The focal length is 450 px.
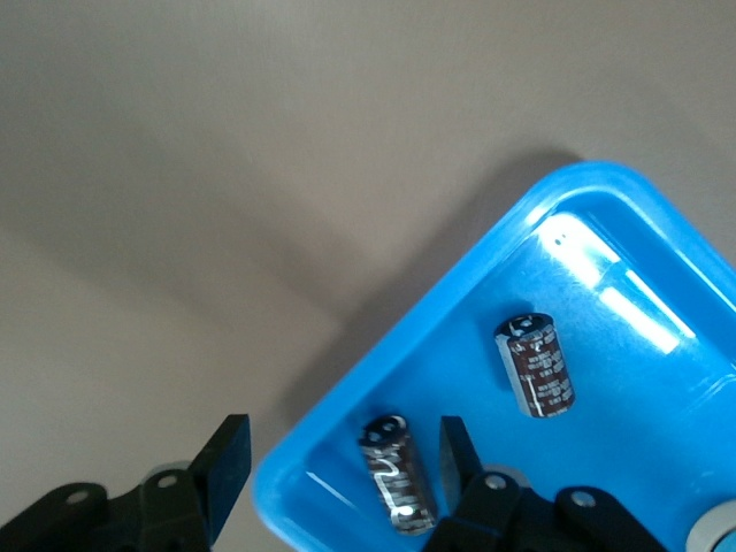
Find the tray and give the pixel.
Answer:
(437,334)

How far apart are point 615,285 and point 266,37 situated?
216mm

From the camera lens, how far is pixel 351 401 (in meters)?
0.23

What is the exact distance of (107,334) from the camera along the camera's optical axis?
25.8cm

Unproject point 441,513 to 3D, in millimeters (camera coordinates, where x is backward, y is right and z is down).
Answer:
(-272, 43, 143)

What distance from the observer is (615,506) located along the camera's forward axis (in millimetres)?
101

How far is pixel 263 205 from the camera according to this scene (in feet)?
0.77

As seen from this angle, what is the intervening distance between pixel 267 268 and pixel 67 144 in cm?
12.1

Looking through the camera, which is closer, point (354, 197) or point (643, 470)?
point (354, 197)

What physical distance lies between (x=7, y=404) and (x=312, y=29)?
28.5cm

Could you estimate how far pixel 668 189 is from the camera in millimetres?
221

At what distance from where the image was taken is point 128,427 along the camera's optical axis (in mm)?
274

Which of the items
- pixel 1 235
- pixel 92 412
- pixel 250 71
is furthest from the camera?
pixel 92 412

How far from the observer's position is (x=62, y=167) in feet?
0.77

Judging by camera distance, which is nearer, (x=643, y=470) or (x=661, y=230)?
(x=661, y=230)

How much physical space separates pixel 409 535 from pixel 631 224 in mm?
202

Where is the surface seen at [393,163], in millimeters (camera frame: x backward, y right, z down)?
(-225, 11, -59)

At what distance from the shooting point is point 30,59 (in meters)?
0.22
